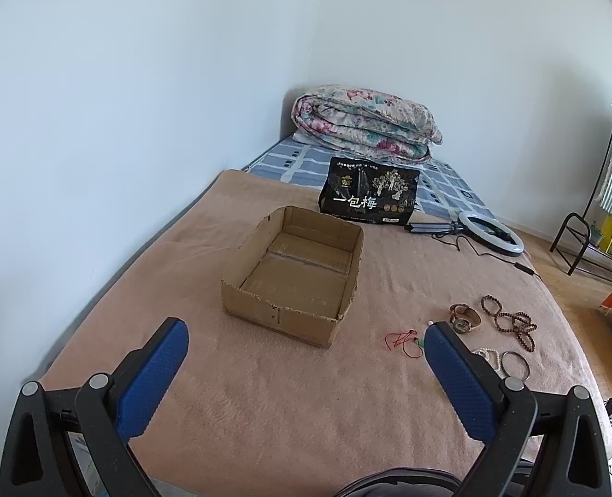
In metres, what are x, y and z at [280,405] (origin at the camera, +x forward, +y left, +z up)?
(0.293, 0.029, -0.183)

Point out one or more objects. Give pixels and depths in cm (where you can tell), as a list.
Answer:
- black bag [370,196]: 67.2 cm
- pearl necklace [490,357]
- open cardboard box [294,272]: 48.9 cm
- red cord [403,342]
- dark bangle [514,365]

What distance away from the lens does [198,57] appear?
18.53 inches

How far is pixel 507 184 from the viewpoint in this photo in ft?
5.52

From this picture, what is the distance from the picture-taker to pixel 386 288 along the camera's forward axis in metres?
0.50

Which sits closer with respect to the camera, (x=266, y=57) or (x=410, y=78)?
(x=266, y=57)

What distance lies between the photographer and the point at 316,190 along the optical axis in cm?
81.2

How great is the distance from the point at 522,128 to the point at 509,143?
0.576 ft

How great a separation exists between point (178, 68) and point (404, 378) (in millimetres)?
652

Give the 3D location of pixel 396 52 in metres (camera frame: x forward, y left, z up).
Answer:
(1.393, -0.567, 1.210)

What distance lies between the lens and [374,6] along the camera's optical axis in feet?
4.06

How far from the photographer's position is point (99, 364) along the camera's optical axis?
0.27m

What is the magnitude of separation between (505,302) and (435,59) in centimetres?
160.6

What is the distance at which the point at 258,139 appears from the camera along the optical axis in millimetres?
1028

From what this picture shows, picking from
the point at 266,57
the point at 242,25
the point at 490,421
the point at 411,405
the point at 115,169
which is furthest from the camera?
the point at 266,57

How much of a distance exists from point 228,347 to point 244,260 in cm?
14.3

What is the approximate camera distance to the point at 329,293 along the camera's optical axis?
459 mm

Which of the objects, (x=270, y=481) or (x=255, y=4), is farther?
(x=255, y=4)
